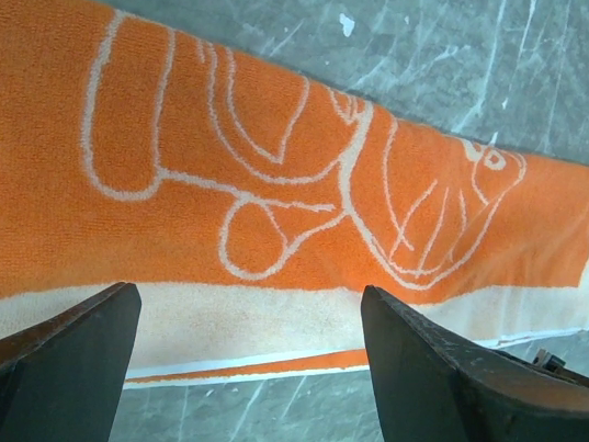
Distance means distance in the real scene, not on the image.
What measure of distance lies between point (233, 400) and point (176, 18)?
212mm

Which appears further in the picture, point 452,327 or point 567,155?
point 567,155

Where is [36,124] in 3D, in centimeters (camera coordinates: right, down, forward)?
(-10.4, -3.9, 18.6)

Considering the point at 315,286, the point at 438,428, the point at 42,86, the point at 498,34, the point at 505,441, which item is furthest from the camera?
the point at 498,34

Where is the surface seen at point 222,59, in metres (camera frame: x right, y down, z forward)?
(-0.035, -0.078, 0.230)

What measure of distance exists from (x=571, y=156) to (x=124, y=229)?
446 millimetres

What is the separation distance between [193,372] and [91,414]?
0.149 meters

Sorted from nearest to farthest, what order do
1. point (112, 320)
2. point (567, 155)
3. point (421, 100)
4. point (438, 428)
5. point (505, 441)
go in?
point (505, 441) < point (438, 428) < point (112, 320) < point (421, 100) < point (567, 155)

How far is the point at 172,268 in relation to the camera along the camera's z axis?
0.230 metres

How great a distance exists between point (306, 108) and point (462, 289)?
0.697 ft

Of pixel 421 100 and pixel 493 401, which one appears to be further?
pixel 421 100

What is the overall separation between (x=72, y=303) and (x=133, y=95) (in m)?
0.096

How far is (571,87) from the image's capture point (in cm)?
46.1

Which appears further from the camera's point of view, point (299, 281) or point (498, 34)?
point (498, 34)

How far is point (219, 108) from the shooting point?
23.3 centimetres

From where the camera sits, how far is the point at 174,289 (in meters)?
0.233

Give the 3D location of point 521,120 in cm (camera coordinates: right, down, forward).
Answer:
(19.4, -8.6, 41.8)

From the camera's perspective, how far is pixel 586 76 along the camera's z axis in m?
0.473

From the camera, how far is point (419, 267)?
34.7 centimetres

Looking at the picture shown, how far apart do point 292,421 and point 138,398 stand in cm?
11.2

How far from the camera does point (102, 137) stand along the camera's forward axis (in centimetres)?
20.2

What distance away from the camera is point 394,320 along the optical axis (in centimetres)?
11.4

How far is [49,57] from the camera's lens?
0.605 feet
